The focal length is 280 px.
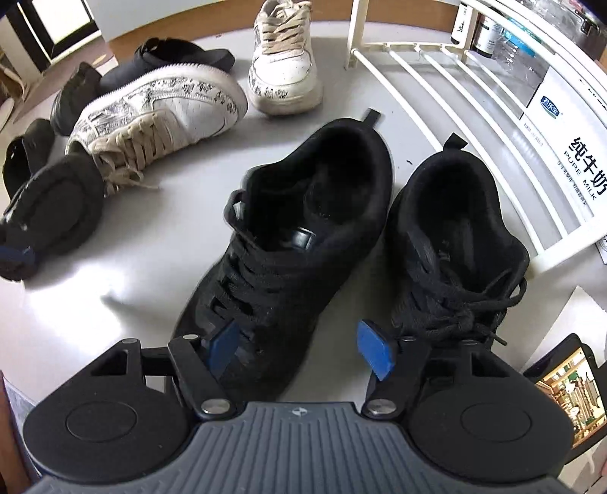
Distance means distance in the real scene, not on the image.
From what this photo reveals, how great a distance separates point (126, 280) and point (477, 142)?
1.454ft

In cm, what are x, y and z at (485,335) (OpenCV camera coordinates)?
(11.3, 4.7, 14.3)

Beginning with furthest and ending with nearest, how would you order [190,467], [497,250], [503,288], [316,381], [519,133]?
[519,133]
[316,381]
[497,250]
[503,288]
[190,467]

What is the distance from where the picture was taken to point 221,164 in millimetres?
323

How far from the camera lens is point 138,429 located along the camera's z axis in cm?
4.5

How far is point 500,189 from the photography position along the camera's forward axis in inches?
11.47

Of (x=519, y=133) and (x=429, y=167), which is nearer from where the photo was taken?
(x=429, y=167)

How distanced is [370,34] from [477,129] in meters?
0.313

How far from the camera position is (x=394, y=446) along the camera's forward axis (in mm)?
44

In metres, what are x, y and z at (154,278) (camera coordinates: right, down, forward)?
(-0.158, 0.020, 0.277)

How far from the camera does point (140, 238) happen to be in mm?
296

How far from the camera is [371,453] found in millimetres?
42

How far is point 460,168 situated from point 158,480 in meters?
0.241

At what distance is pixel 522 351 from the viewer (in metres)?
0.222

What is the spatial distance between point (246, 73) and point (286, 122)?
16.0 centimetres

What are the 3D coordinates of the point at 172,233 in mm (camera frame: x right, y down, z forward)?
(-145, -29, 295)

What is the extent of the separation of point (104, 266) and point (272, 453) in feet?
1.118

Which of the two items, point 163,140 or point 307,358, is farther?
point 163,140

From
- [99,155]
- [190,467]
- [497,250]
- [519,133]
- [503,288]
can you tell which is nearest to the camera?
[190,467]

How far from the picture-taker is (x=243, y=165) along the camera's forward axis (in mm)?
321

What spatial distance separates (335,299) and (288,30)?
14.46 inches

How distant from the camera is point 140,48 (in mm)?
320

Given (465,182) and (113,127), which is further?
(113,127)
